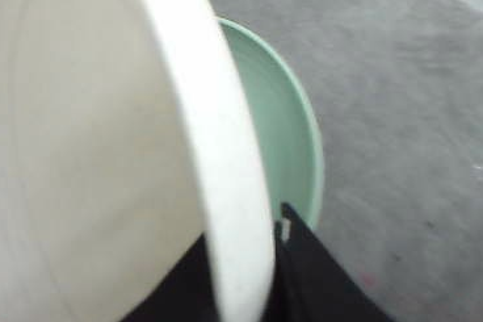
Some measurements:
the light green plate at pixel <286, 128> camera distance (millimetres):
358
